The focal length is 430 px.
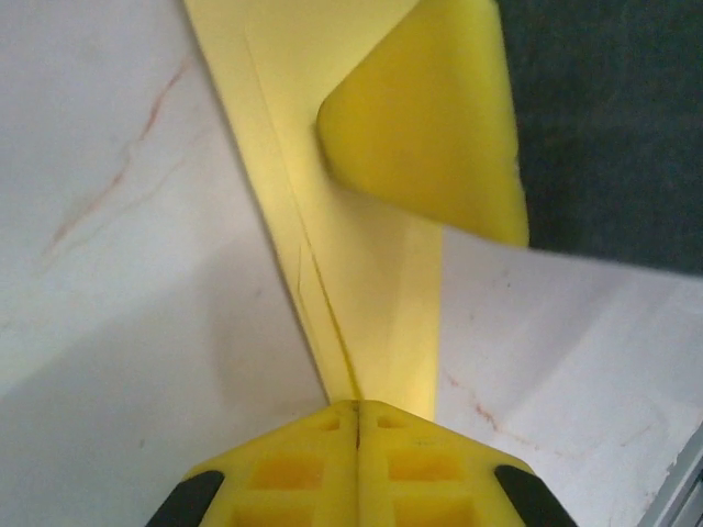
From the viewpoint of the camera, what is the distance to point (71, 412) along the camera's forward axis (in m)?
0.068

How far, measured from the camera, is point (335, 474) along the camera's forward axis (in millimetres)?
63

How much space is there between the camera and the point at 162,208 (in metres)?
0.070

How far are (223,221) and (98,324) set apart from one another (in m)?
0.026

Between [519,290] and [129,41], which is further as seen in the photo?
[519,290]

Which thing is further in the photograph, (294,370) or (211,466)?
(294,370)

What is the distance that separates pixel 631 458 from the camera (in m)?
0.173

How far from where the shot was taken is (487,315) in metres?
0.114

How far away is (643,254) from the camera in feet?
0.169

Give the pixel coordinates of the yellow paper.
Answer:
(375,296)

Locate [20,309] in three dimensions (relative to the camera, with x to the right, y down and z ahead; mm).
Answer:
(-49, 7, 62)

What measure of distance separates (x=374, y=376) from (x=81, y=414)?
2.20 inches

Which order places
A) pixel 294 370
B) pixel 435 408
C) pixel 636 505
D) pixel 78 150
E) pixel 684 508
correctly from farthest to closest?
pixel 684 508 → pixel 636 505 → pixel 435 408 → pixel 294 370 → pixel 78 150

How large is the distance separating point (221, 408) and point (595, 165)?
0.238 feet

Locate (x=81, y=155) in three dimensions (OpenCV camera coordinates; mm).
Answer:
(-40, -16, 63)

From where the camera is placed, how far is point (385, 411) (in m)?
0.084

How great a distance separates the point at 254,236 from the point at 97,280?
2.6cm

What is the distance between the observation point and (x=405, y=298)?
3.90 inches
